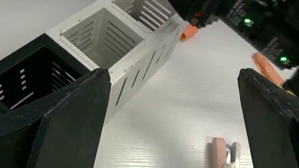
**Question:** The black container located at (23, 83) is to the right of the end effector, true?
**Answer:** no

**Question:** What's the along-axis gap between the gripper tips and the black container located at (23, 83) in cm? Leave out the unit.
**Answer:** 10.2

